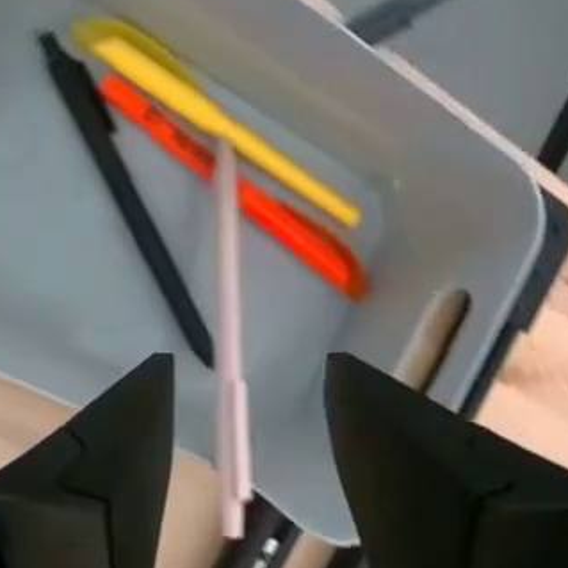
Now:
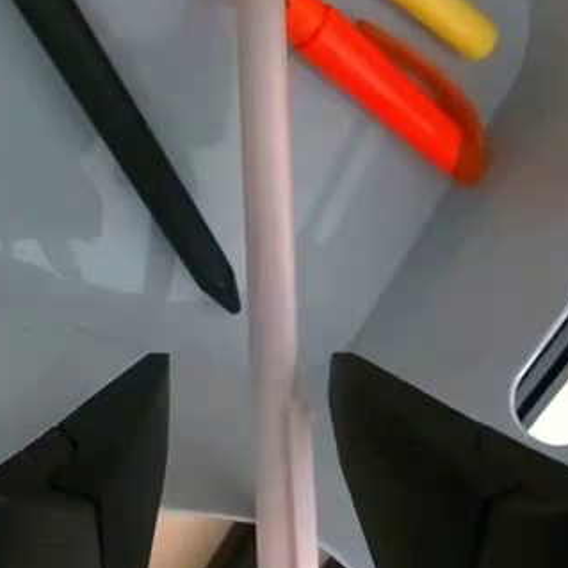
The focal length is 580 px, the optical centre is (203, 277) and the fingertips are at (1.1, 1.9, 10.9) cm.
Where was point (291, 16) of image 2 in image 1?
[243, 197]
